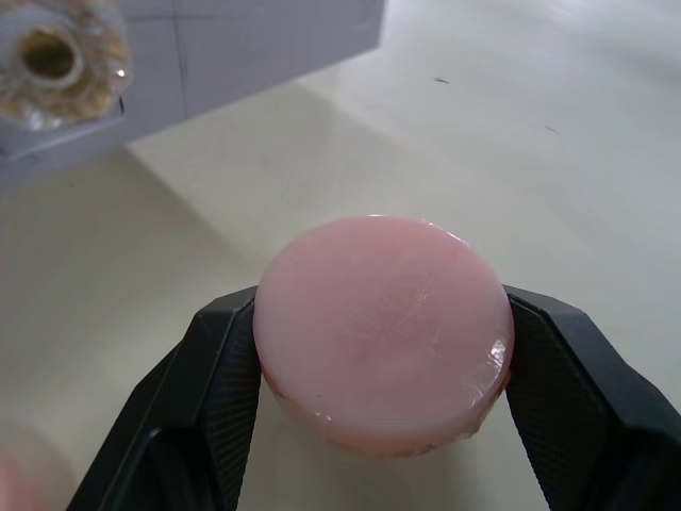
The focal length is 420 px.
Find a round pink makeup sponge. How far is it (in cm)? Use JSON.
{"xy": [384, 319], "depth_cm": 8.3}
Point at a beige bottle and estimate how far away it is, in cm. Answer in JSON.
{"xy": [38, 29], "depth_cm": 5.9}
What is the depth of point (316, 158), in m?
0.169
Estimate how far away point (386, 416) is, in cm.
7.2
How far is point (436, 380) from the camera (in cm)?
7.6
